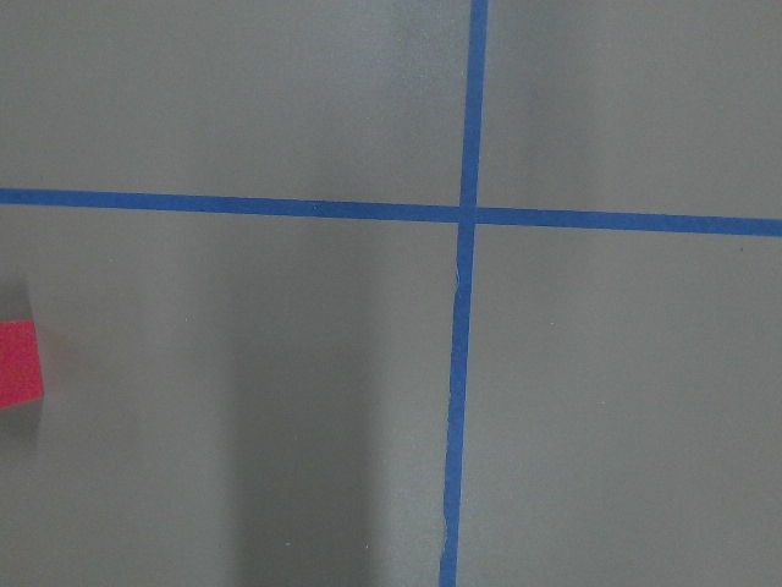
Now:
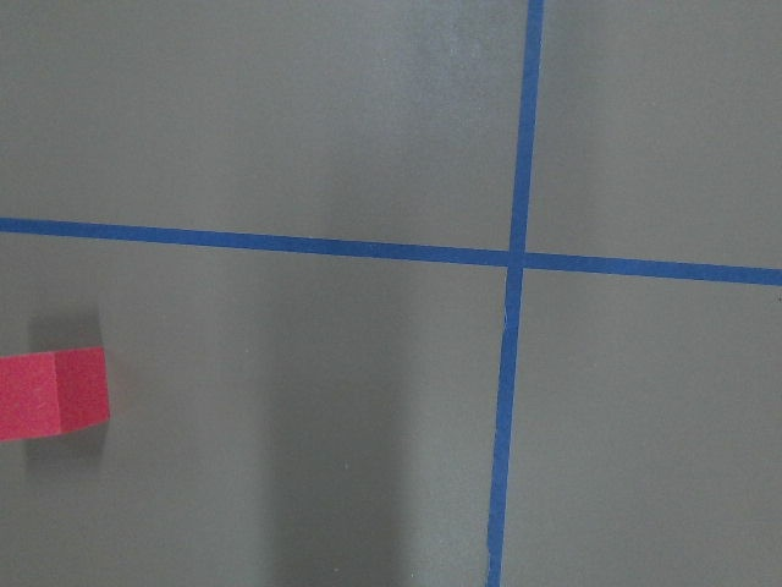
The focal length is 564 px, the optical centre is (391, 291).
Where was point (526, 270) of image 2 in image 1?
[477, 226]
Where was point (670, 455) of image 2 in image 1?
[628, 413]
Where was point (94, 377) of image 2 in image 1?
[24, 351]
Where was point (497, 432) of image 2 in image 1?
[452, 395]
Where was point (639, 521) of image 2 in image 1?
[598, 481]
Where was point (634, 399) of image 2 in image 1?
[591, 356]
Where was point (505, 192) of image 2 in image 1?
[453, 145]
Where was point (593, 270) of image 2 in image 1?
[546, 225]
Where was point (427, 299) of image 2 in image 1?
[375, 259]
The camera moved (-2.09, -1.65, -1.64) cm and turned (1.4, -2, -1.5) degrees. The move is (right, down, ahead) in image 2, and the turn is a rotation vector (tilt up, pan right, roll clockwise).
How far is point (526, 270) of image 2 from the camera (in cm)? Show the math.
Same point in image 1: (477, 226)
Lens distortion: small
Corrected for the turn = (477, 226) rotated by (-1.4, 2, 1.5) degrees = (499, 242)
Parallax in y = 242 - 270 = -28 px
Pixels from centre = 242 - 291 = -49 px
Depth = (focal length * move down - pixels from centre * move ahead) / parallax = (564 * (-1.65) - (-49) * (-1.64)) / (-28) = (-930.6 - 80.36) / (-28) = -1010.96 / (-28) = 36.1 cm
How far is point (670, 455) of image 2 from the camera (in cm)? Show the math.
Same point in image 1: (628, 413)
Lens distortion: small
Corrected for the turn = (628, 413) rotated by (-1.4, 2, 1.5) degrees = (649, 436)
Parallax in x = 649 - 670 = -21 px
Pixels from centre = 649 - 391 = 258 px
Depth = (focal length * move right - pixels from centre * move ahead) / parallax = (564 * (-2.09) - 258 * (-1.64)) / (-21) = (-1178.76 - (-423.12)) / (-21) = -755.64 / (-21) = 36.0 cm
